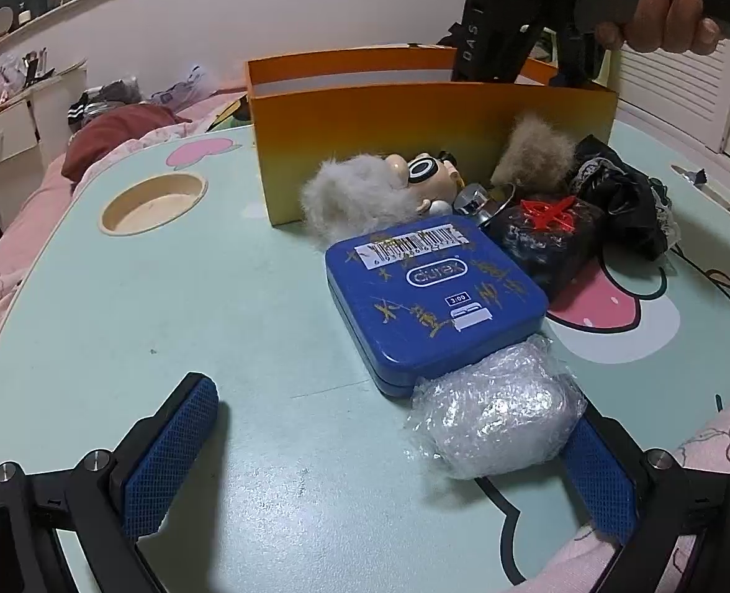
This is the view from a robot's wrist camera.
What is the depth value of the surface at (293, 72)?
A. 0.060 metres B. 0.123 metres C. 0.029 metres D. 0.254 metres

D

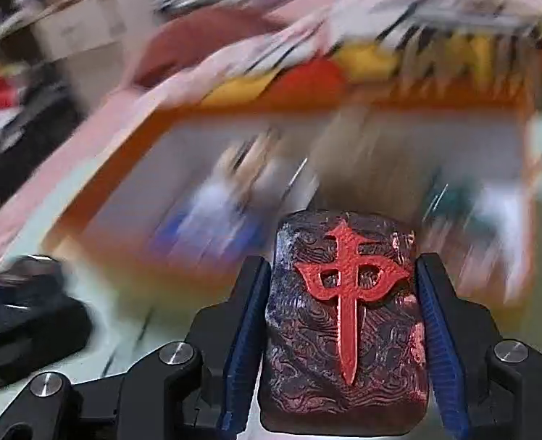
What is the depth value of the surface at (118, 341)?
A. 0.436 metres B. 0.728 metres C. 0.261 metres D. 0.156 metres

C

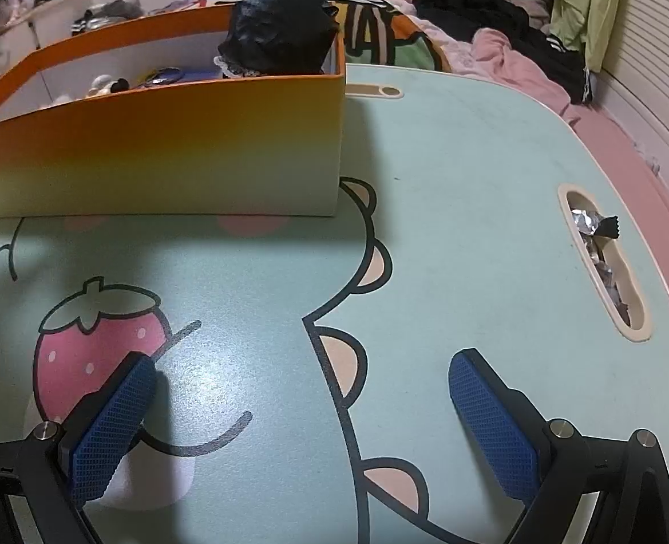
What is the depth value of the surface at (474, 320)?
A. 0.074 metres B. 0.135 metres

B

